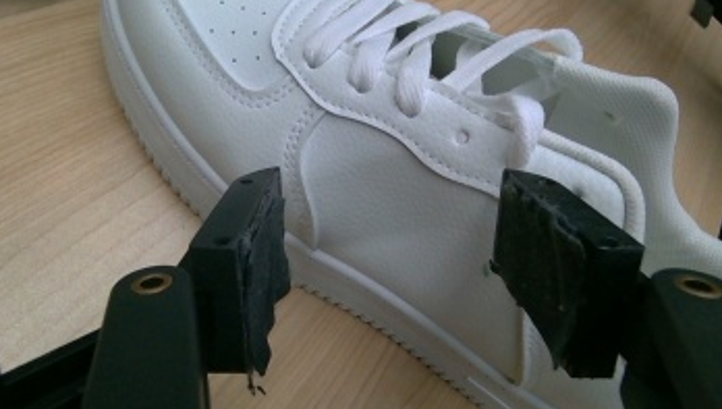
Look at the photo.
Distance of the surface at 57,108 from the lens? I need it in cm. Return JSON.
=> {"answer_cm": 16.2}
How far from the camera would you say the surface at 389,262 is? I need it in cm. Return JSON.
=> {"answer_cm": 14.6}
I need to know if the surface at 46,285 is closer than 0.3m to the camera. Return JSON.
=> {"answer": true}
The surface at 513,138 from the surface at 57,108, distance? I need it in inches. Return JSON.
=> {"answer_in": 6.3}
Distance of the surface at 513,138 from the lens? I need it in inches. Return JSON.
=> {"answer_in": 3.9}
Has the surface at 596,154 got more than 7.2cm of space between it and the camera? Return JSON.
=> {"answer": true}
